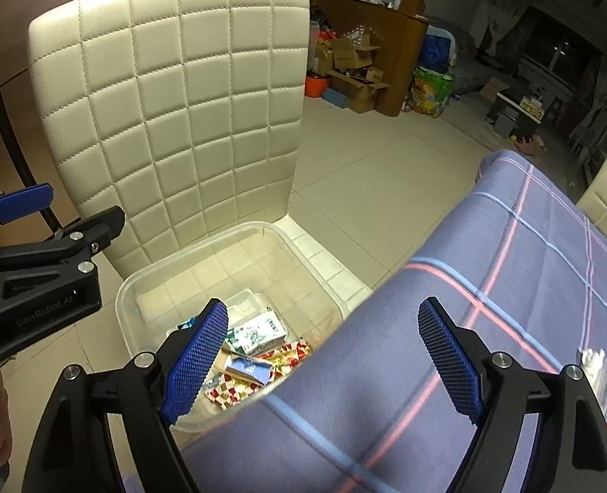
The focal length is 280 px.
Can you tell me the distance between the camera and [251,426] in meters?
0.147

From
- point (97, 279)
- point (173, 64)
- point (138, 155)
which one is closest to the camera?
point (97, 279)

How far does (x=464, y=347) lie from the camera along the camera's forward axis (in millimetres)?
75

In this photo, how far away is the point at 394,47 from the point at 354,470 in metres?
2.261

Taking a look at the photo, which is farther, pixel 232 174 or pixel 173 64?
pixel 232 174

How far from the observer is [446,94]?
2034 mm

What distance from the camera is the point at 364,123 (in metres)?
1.893

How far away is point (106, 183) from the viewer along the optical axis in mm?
297

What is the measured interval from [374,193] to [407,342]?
133.6cm

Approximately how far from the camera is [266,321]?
0.451 m

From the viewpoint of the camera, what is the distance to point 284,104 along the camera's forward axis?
40.7cm

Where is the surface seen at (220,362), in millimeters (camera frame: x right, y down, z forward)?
(-127, 176, 392)

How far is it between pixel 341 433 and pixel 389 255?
3.694 feet

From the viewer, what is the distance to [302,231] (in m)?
0.634

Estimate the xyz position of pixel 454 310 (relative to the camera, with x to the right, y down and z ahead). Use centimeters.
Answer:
(11.9, 5.3, 19.9)

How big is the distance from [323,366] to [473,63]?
4.996m

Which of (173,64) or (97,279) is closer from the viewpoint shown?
(97,279)

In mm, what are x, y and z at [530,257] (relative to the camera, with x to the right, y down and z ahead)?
(255, 17, 245)

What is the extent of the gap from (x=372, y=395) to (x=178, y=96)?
378 mm

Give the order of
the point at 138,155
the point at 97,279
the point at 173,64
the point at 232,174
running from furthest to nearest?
the point at 232,174 > the point at 138,155 > the point at 173,64 > the point at 97,279

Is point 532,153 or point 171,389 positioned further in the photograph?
point 532,153

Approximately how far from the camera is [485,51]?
11.947ft

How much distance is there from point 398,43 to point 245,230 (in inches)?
78.54
